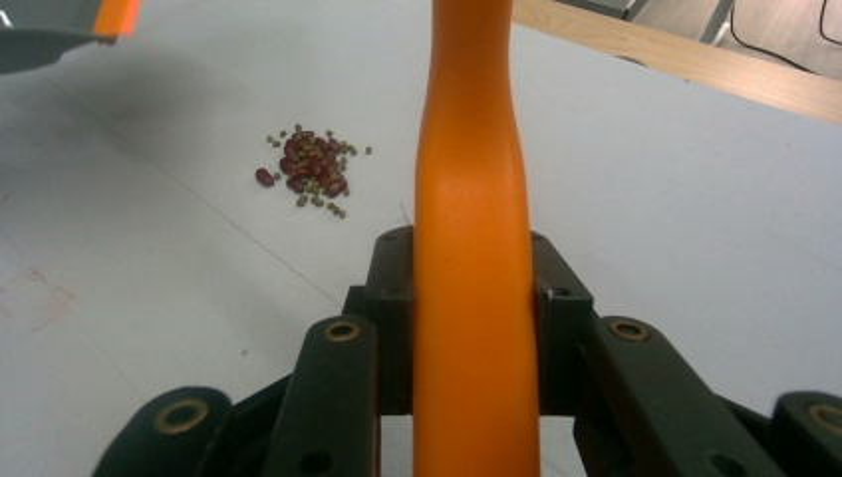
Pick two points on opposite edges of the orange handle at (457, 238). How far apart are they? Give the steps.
Actual size: about 2.2 cm
Opposite edges: (416, 238), (529, 238)
Size in pixels = 529 - 416 = 113 px
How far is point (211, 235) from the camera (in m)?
0.257
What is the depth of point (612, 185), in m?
0.268
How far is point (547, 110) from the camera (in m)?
0.315
